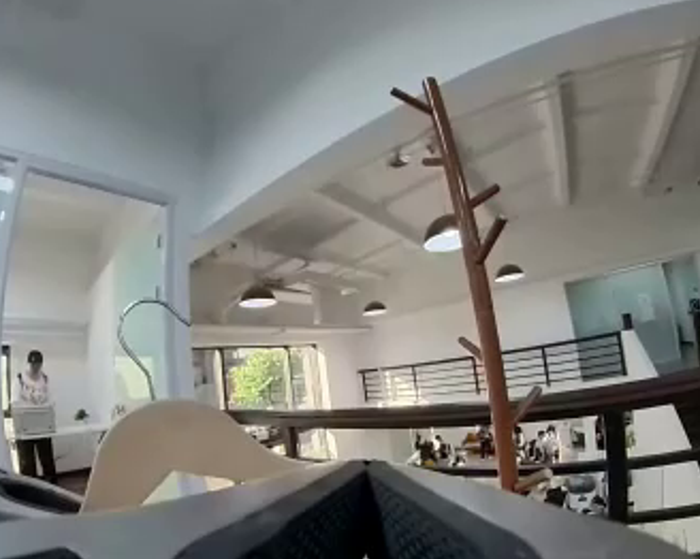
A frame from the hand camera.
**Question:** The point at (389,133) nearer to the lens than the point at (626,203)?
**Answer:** Yes

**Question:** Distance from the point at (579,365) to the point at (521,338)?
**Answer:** The estimated distance from the point at (579,365) to the point at (521,338) is 1.2 m.

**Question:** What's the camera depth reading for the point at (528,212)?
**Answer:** Seen from the camera, the point at (528,212) lies at a depth of 5.8 m.

